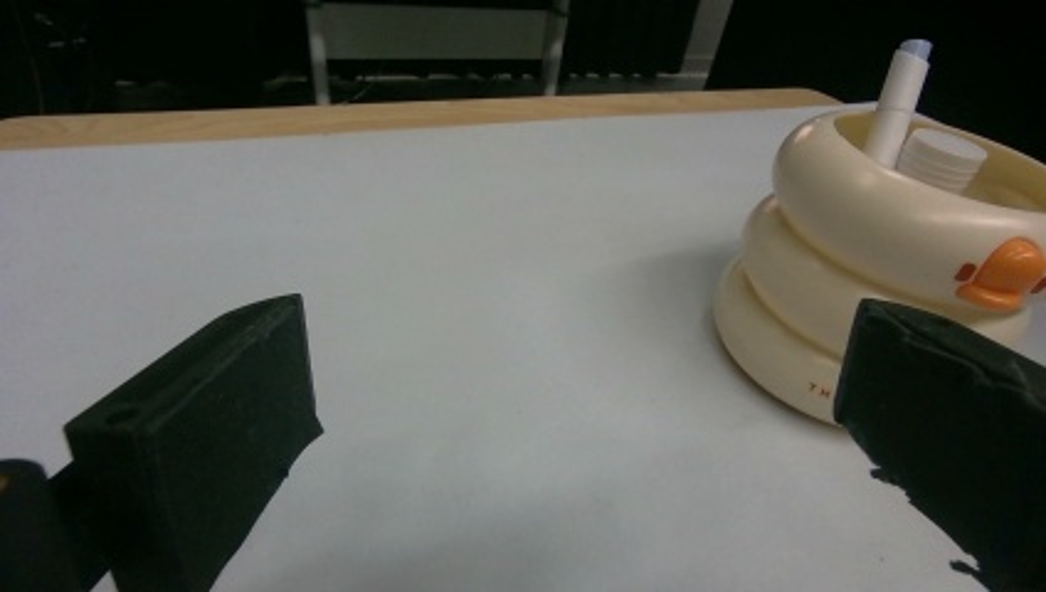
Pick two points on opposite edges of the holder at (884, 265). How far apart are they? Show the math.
Actual size ≈ 12.9 cm
Edge pixels: (753, 378), (999, 146)
Size in pixels = √((999 - 753)² + (378 - 146)²) = 338 px
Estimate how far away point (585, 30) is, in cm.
231.4
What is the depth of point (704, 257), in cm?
29.8
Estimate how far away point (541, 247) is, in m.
0.284
